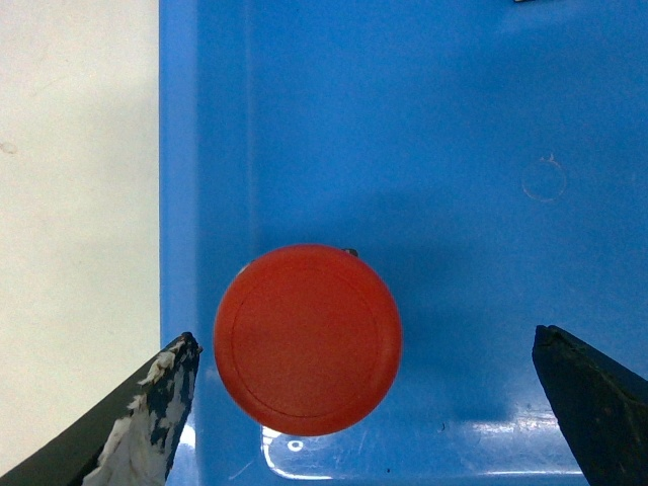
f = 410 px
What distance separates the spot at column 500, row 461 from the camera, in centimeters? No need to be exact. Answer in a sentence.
The distance from the camera to the spot at column 500, row 461 is 14 centimeters.
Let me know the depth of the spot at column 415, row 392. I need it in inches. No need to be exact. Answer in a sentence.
The range from the camera to the spot at column 415, row 392 is 6 inches.
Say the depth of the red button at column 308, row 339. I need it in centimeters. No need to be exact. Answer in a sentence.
Measured from the camera, the red button at column 308, row 339 is 8 centimeters away.
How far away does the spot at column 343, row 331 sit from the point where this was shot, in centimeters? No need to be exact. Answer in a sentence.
The spot at column 343, row 331 sits 8 centimeters from the camera.
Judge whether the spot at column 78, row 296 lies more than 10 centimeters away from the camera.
Yep
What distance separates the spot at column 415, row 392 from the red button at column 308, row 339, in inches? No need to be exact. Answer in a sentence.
Measured point to point, the spot at column 415, row 392 and the red button at column 308, row 339 are 3 inches apart.
